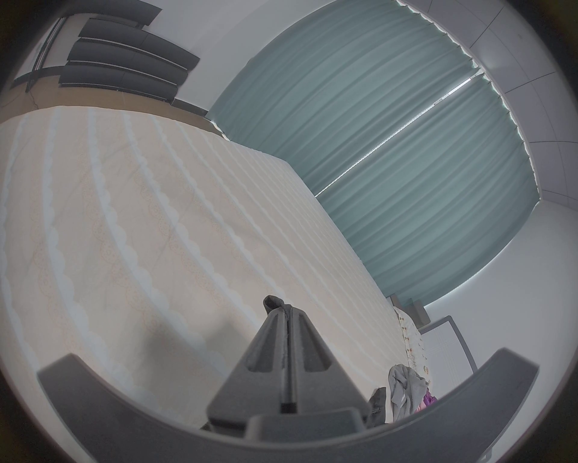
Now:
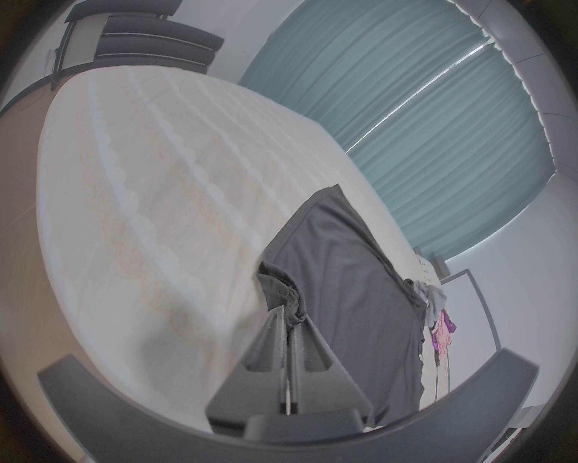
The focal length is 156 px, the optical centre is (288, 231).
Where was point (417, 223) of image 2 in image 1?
[395, 270]
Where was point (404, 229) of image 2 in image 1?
[381, 276]
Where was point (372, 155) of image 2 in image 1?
[347, 197]
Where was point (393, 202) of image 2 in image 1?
[370, 249]
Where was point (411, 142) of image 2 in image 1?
[392, 183]
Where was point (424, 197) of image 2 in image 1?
[404, 243]
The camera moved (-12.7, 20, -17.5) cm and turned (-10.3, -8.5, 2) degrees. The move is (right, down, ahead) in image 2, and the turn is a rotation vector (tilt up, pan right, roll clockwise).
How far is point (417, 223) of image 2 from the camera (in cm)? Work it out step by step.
Match in image 1: (395, 270)
Lens distortion: too large to triangulate
Estimated depth ≈ 137.4 cm
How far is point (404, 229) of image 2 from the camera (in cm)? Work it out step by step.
Match in image 1: (381, 276)
Lens distortion: too large to triangulate
Estimated depth ≈ 147.1 cm
